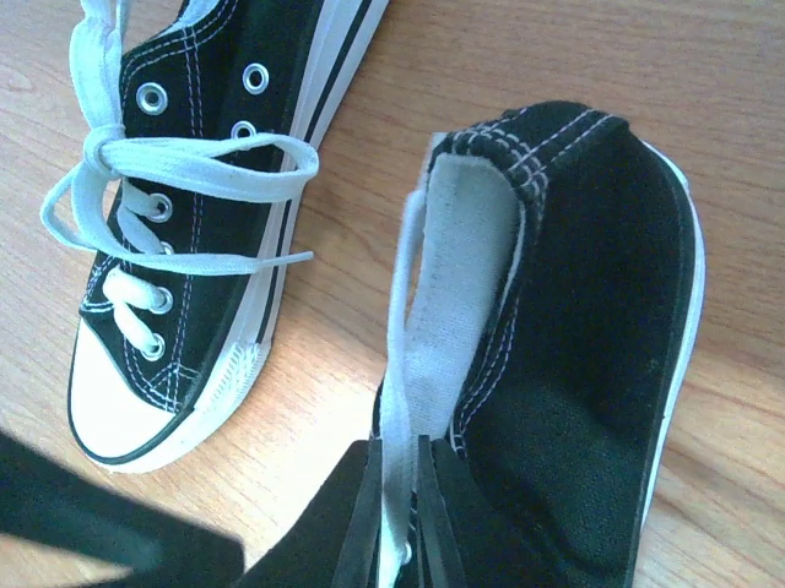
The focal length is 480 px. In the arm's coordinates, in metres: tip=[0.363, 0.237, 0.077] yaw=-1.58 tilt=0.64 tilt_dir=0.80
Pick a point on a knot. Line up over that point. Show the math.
Knot: pixel (104, 134)
Going straight down, the gripper lands at: (450, 427)
Offset right in the image ≈ -0.100 m
Offset up in the image ≈ 0.080 m
Image right, in the arm's axes = (cos(yaw), sin(yaw)) = (cos(-1.58), sin(-1.58)) = (-0.009, -1.000)
Image up, in the arm's axes = (-sin(yaw), cos(yaw)) = (1.000, -0.009)
Move = offset right × image right + offset up × image up = -0.100 × (-0.009, -1.000) + 0.080 × (1.000, -0.009) = (0.081, 0.099) m
Target = tip + move = (0.363, 0.237) + (0.081, 0.099) = (0.444, 0.336) m
Length of the move = √(0.081² + 0.099²) = 0.128 m
Lined up before moving (within 0.02 m)? 0.128 ≥ 0.02, so no
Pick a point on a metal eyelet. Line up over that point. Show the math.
Metal eyelet: pixel (151, 97)
Going straight down, the gripper lands at: (450, 427)
Offset right in the image ≈ -0.096 m
Offset up in the image ≈ 0.094 m
Image right, in the arm's axes = (cos(yaw), sin(yaw)) = (cos(-1.58), sin(-1.58)) = (-0.009, -1.000)
Image up, in the arm's axes = (-sin(yaw), cos(yaw)) = (1.000, -0.009)
Move = offset right × image right + offset up × image up = -0.096 × (-0.009, -1.000) + 0.094 × (1.000, -0.009) = (0.095, 0.095) m
Target = tip + move = (0.363, 0.237) + (0.095, 0.095) = (0.458, 0.332) m
Length of the move = √(0.095² + 0.095²) = 0.134 m
Lined up before moving (within 0.02 m)? 0.134 ≥ 0.02, so no
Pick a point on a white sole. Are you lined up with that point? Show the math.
White sole: pixel (241, 360)
Going straight down, the gripper lands at: (450, 427)
Offset right in the image ≈ -0.093 m
Offset up in the image ≈ 0.006 m
Image right, in the arm's axes = (cos(yaw), sin(yaw)) = (cos(-1.58), sin(-1.58)) = (-0.009, -1.000)
Image up, in the arm's axes = (-sin(yaw), cos(yaw)) = (1.000, -0.009)
Move = offset right × image right + offset up × image up = -0.093 × (-0.009, -1.000) + 0.006 × (1.000, -0.009) = (0.007, 0.093) m
Target = tip + move = (0.363, 0.237) + (0.007, 0.093) = (0.370, 0.330) m
Length of the move = √(0.007² + 0.093²) = 0.093 m
Lined up (within 0.02 m)? 0.093 ≥ 0.02, so no
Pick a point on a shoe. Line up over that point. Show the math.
Shoe: pixel (209, 119)
Going straight down, the gripper lands at: (450, 427)
Offset right in the image ≈ -0.084 m
Offset up in the image ≈ 0.089 m
Image right, in the arm's axes = (cos(yaw), sin(yaw)) = (cos(-1.58), sin(-1.58)) = (-0.009, -1.000)
Image up, in the arm's axes = (-sin(yaw), cos(yaw)) = (1.000, -0.009)
Move = offset right × image right + offset up × image up = -0.084 × (-0.009, -1.000) + 0.089 × (1.000, -0.009) = (0.090, 0.083) m
Target = tip + move = (0.363, 0.237) + (0.090, 0.083) = (0.453, 0.320) m
Length of the move = √(0.090² + 0.083²) = 0.122 m
Lined up before moving (within 0.02 m)? 0.122 ≥ 0.02, so no
